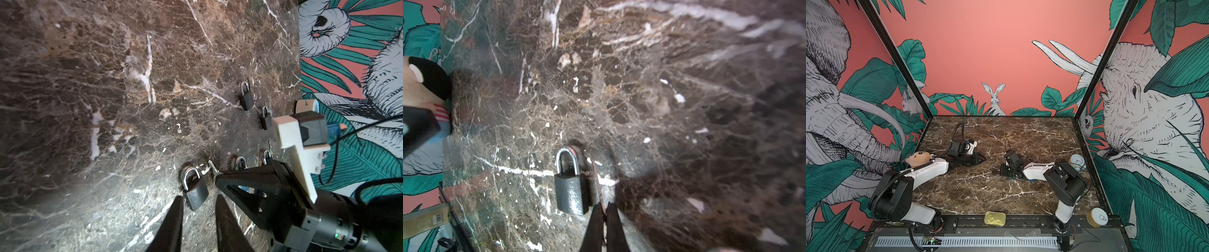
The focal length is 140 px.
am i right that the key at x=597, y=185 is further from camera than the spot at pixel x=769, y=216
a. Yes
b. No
a. Yes
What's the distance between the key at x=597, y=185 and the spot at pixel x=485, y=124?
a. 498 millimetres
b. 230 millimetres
b. 230 millimetres
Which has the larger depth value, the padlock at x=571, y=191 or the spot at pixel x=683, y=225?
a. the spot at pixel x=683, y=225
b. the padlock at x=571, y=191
b. the padlock at x=571, y=191
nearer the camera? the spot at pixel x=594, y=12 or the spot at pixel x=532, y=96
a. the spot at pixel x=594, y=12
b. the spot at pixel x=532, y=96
a. the spot at pixel x=594, y=12
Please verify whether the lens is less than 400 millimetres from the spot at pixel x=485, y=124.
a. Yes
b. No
a. Yes
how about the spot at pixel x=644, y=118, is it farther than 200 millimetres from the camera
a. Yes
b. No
b. No
